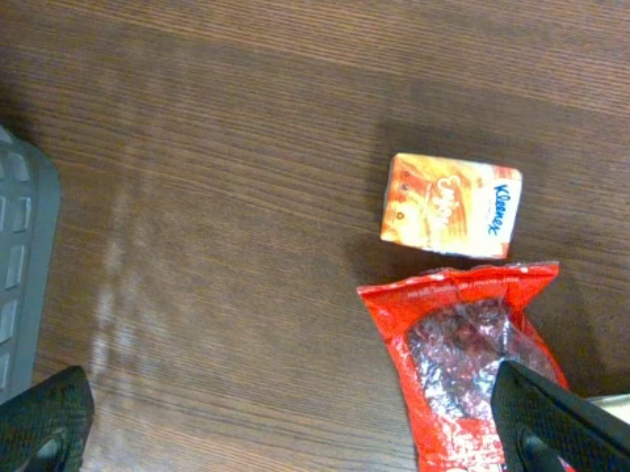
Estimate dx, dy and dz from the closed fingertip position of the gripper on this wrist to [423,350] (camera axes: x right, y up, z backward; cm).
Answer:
(6.9, -3.4, -16.0)

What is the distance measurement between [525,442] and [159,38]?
1.013ft

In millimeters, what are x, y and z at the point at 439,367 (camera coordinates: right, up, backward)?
(72, -77, -253)

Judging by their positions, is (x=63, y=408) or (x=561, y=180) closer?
(x=63, y=408)

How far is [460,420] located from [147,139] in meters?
0.271

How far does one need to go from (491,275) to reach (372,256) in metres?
0.075

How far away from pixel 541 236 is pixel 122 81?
0.301 metres

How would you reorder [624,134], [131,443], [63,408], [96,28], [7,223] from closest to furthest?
[63,408], [7,223], [624,134], [96,28], [131,443]

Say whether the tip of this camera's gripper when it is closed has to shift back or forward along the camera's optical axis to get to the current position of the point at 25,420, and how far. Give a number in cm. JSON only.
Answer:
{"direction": "back", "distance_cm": 2.5}

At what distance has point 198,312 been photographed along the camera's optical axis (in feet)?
0.993

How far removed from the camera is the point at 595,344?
28.0 centimetres

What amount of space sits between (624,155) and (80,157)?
0.362 meters

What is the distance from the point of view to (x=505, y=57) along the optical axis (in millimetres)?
271

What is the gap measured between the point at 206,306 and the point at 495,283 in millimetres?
190

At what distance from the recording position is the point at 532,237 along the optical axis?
0.913 feet

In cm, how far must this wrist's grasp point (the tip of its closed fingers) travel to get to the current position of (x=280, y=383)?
21.9

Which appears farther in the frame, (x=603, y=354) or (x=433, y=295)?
(x=603, y=354)

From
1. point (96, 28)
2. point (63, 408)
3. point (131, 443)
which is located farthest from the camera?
point (131, 443)

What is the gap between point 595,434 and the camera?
2.62 inches

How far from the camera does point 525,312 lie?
28.1 centimetres

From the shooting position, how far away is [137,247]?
0.303 meters

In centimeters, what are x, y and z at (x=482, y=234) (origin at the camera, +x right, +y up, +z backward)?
(9.8, 0.1, -25.5)

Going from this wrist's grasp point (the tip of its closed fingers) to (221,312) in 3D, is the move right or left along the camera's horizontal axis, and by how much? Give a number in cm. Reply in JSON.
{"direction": "left", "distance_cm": 6.2}

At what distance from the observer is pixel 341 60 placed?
280 mm

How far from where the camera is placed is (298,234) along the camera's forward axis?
0.292 meters

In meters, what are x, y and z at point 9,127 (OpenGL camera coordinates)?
(-0.227, 0.081, -0.304)

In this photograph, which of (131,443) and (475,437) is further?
(131,443)
